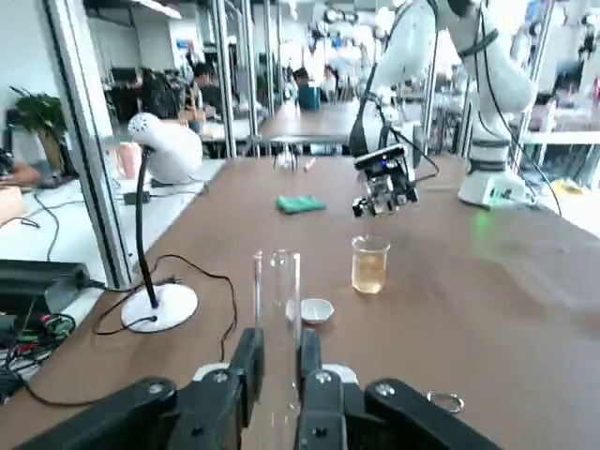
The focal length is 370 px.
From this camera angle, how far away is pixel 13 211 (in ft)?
3.837

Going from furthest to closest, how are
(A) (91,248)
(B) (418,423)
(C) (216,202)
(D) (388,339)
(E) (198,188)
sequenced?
(E) (198,188) → (C) (216,202) → (A) (91,248) → (D) (388,339) → (B) (418,423)

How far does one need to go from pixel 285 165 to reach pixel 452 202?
78.2 cm

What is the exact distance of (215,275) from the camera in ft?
2.676

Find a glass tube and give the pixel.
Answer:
(277, 310)

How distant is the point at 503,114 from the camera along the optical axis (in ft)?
3.491

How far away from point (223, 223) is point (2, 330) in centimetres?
58.3

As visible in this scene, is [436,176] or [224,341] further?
[436,176]

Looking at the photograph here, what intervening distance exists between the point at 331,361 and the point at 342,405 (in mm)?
504

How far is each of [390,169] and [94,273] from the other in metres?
0.712

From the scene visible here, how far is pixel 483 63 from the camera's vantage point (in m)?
1.011

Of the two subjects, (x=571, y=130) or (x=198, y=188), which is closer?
(x=198, y=188)

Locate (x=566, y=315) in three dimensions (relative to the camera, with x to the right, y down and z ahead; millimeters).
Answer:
(488, 157, 663)

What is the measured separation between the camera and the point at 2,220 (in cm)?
111.8

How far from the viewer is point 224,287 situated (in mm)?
771

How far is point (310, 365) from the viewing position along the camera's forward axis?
120mm

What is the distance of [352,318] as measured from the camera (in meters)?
0.668

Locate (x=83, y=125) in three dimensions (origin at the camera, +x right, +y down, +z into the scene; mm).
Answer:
(-380, -183, 629)
